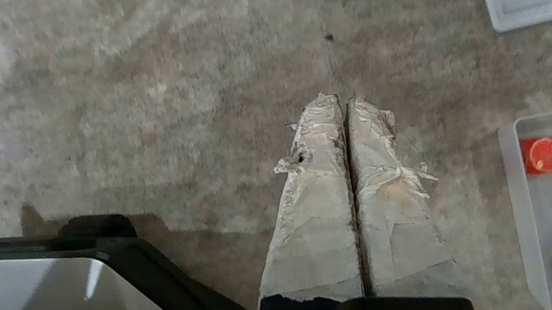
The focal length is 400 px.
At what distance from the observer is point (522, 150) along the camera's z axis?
0.510 metres

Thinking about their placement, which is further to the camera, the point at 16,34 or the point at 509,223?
the point at 16,34

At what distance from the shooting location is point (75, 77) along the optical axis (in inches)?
25.60

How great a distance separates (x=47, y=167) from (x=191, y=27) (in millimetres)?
321

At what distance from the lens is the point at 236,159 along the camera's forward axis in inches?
24.14

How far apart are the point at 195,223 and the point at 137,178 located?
0.116 m

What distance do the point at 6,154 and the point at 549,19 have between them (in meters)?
0.863

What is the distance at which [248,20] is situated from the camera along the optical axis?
60.5 cm

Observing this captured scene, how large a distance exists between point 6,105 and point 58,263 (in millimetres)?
410

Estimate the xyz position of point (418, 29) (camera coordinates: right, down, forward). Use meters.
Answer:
(0.212, -0.187, 0.566)

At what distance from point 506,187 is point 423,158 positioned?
0.422 ft

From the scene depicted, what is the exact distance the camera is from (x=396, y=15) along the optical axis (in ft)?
1.871

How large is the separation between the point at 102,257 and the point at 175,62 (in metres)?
0.338

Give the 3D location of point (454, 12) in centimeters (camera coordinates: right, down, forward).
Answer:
(26.6, -21.2, 55.7)

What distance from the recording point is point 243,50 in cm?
60.8

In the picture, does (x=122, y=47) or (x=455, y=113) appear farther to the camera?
(x=122, y=47)

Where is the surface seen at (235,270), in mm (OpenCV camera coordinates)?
(-60, 175, 618)

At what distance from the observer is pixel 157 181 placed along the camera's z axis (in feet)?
2.079

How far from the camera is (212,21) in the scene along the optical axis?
61.4cm

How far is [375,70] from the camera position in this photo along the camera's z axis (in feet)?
1.893
